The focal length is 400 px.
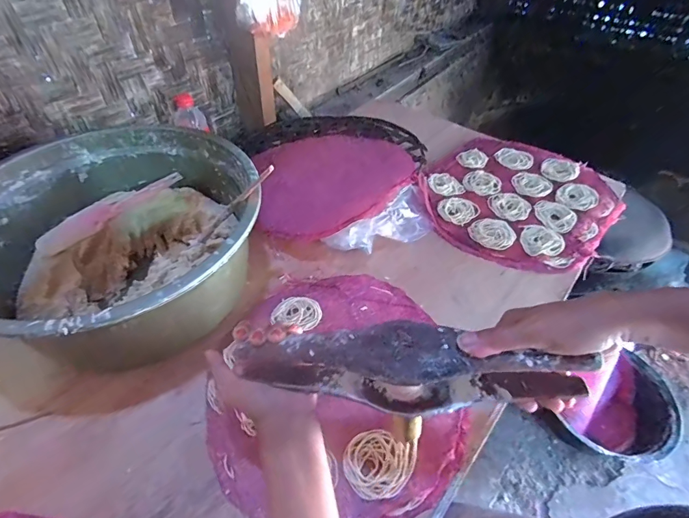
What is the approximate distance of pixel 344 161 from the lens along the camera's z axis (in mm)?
818

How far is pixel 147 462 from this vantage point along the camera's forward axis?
1.576 feet

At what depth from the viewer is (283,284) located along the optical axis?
0.660 m

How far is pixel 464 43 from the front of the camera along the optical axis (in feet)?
5.569

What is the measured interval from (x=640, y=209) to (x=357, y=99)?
38.78 inches

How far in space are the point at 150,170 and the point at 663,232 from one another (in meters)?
1.574

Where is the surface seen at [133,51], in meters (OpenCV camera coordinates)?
(-0.409, -0.402, 0.769)

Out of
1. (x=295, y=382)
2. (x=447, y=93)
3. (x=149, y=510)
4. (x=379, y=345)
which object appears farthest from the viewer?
(x=447, y=93)

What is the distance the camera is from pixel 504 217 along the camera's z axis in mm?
745

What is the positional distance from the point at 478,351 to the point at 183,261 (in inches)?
16.82

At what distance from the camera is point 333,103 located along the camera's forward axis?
49.80 inches

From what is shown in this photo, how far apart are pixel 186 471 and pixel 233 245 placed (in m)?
0.274

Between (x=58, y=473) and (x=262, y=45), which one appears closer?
(x=58, y=473)

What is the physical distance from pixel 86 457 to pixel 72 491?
3.7cm

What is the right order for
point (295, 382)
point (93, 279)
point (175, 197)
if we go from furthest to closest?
1. point (175, 197)
2. point (93, 279)
3. point (295, 382)

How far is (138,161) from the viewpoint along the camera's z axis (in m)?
0.720

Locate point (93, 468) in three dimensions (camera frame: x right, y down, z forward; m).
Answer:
(-0.299, 0.249, 0.473)

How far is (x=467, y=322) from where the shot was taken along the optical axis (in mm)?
611

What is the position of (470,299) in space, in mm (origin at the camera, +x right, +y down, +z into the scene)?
(202, 64, 637)

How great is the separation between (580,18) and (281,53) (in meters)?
1.491

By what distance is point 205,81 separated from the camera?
0.912m

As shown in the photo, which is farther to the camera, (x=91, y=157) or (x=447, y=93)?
(x=447, y=93)

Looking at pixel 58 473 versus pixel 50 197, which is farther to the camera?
pixel 50 197
